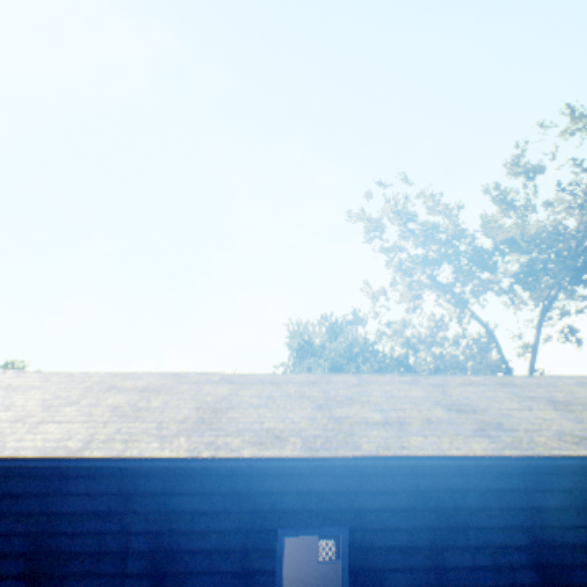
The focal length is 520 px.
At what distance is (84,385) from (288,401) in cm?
479

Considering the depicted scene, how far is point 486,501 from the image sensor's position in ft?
27.2

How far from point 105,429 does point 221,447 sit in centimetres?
210

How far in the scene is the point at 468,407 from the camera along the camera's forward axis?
10.1 m

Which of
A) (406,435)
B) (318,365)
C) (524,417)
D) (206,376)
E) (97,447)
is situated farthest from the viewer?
(318,365)

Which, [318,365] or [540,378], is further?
[318,365]

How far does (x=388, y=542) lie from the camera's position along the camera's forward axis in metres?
8.14

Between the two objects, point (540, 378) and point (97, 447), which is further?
point (540, 378)

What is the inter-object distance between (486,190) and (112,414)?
23791 mm

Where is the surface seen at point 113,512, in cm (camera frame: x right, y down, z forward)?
(-256, 314, 832)

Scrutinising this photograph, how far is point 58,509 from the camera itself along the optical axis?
27.4 ft

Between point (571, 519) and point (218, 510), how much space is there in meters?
5.39

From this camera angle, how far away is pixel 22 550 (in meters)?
8.19

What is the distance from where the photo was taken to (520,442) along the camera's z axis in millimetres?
7807

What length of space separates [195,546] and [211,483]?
2.75ft

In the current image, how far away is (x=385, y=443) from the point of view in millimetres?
7755

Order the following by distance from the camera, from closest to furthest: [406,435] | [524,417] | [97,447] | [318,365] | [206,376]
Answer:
[97,447]
[406,435]
[524,417]
[206,376]
[318,365]

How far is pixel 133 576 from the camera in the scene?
26.5 ft

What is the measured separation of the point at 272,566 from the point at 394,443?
2.47 meters

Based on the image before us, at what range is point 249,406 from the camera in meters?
10.2

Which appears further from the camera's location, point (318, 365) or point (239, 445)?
point (318, 365)

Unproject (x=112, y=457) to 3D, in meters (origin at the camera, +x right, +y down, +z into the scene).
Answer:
(-2.29, 2.07, 7.28)

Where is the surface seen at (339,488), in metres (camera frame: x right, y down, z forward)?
(0.75, 2.94, 8.38)
